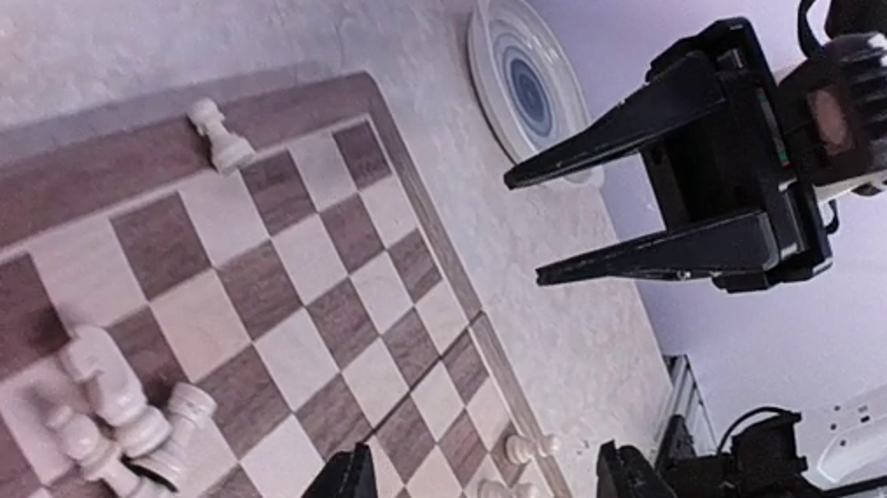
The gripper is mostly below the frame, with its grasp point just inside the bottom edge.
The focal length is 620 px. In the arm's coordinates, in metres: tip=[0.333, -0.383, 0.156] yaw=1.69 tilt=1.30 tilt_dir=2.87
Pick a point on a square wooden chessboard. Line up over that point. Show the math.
Square wooden chessboard: pixel (294, 283)
Going straight down, the gripper lands at: (179, 489)
Error right in the image ≈ 0.042 m
Error up in the image ≈ 0.088 m
Image right, in the arm's axes = (cos(yaw), sin(yaw)) = (cos(1.69), sin(1.69)) = (-0.119, 0.993)
Image up, in the arm's axes = (-sin(yaw), cos(yaw)) = (-0.993, -0.119)
Move = error right × image right + error up × image up = 0.042 × (-0.119, 0.993) + 0.088 × (-0.993, -0.119) = (-0.092, 0.031) m
Goal = tip + move = (0.333, -0.383) + (-0.092, 0.031) = (0.241, -0.352) m
Distance to move = √((-0.092)² + 0.031²) = 0.097 m
Lined up already (within 0.02 m)? 0.097 ≥ 0.02, so no
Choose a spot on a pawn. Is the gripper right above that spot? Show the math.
Pawn: pixel (233, 151)
Going straight down, the gripper lands at: (179, 489)
Error right in the image ≈ -0.005 m (measured in the arm's xy plane; from this camera angle, the point appears right of the landing spot)
Error up in the image ≈ 0.116 m
Image right, in the arm's axes = (cos(yaw), sin(yaw)) = (cos(1.69), sin(1.69)) = (-0.119, 0.993)
Image up, in the arm's axes = (-sin(yaw), cos(yaw)) = (-0.993, -0.119)
Move = error right × image right + error up × image up = -0.005 × (-0.119, 0.993) + 0.116 × (-0.993, -0.119) = (-0.115, -0.019) m
Goal = tip + move = (0.333, -0.383) + (-0.115, -0.019) = (0.218, -0.402) m
Distance to move = √((-0.115)² + (-0.019)²) = 0.117 m
Lined up (within 0.02 m)? 0.117 ≥ 0.02, so no
